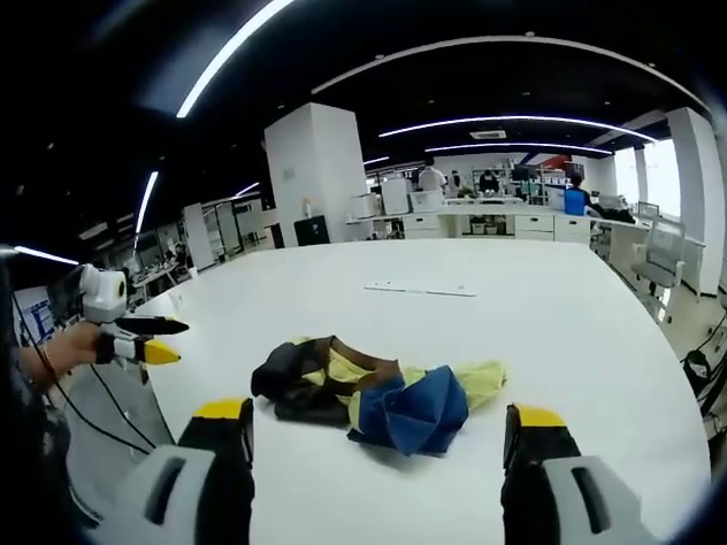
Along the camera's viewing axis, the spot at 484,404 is 0.226 m out.
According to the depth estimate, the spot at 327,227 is 2.871 m from the camera.
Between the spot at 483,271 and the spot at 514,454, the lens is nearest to the spot at 514,454.
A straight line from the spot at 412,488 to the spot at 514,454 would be 0.161 m long.
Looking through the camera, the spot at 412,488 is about 0.152 m away.
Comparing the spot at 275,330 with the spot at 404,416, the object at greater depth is the spot at 275,330.
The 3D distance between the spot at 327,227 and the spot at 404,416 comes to 2.800 m.
